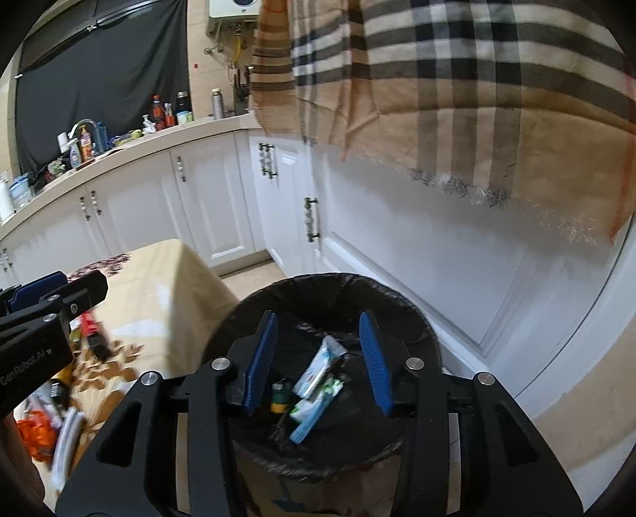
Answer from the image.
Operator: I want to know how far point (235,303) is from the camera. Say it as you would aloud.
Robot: forty-two centimetres
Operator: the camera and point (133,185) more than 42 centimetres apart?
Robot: yes
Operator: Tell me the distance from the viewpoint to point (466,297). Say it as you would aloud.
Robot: twenty-seven centimetres
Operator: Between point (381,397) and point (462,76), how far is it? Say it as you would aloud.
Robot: twenty-three centimetres
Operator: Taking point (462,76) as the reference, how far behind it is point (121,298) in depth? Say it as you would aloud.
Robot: eight centimetres
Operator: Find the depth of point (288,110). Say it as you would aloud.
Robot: forty-three centimetres
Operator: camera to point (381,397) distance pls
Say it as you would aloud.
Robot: seven centimetres
